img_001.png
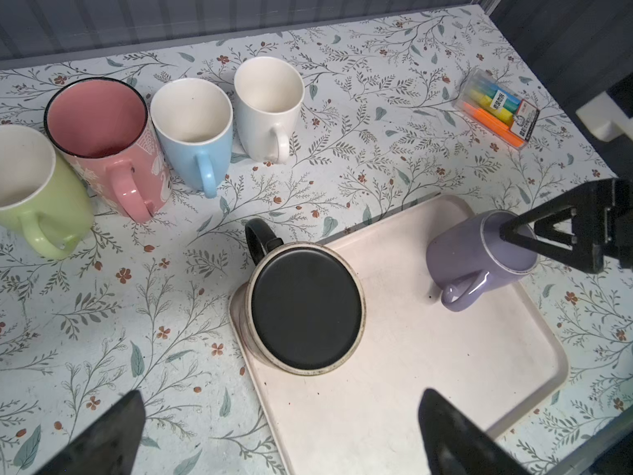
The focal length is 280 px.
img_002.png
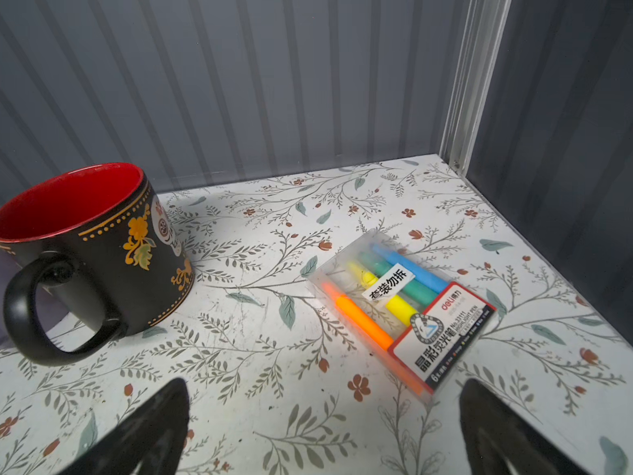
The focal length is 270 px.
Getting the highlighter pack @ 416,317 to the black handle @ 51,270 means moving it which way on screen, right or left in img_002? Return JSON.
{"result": "left"}

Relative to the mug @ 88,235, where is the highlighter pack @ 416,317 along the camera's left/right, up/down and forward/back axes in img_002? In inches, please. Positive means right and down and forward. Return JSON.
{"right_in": 9.4, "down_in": 2.4, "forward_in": 1.1}

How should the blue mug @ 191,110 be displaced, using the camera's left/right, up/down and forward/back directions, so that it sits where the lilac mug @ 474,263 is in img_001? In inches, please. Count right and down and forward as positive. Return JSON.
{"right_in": 13.0, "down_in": 6.6, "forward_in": -0.3}

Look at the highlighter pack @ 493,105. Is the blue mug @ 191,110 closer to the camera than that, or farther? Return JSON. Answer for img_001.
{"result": "closer"}

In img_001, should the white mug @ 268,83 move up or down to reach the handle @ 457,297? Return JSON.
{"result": "down"}

